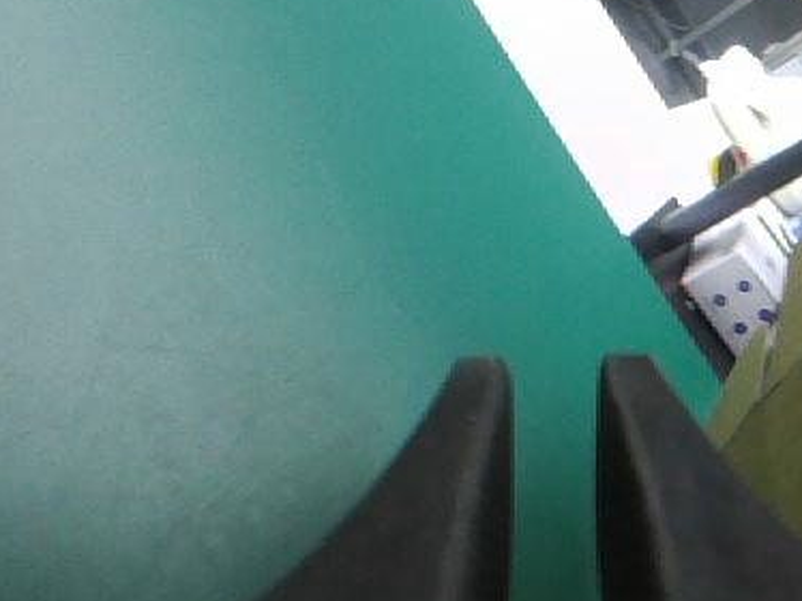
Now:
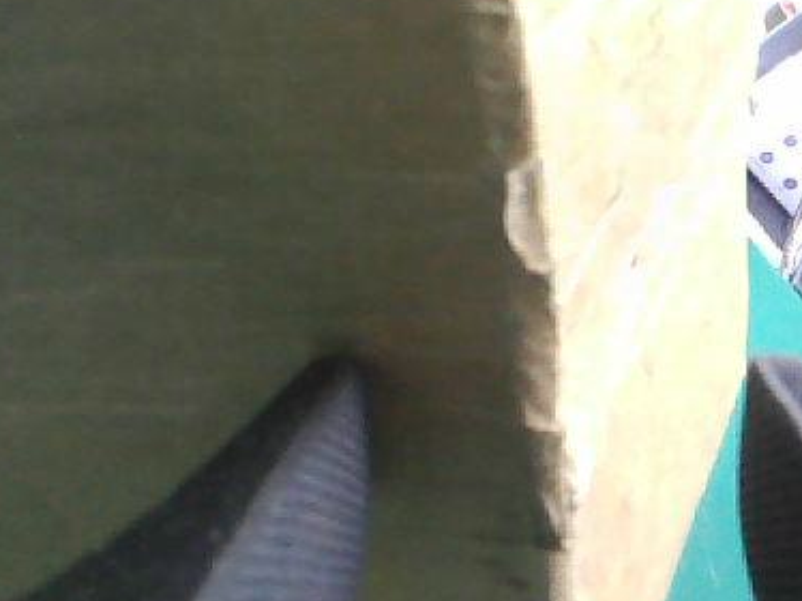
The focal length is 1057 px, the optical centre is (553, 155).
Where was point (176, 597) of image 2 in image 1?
on the gripper
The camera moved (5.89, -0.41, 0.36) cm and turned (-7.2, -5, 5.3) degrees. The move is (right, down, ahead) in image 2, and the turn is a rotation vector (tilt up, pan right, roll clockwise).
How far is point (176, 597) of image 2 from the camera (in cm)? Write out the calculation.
Match in image 1: it moves with the camera, so can't triangulate
Depth ≈ 7.2 cm
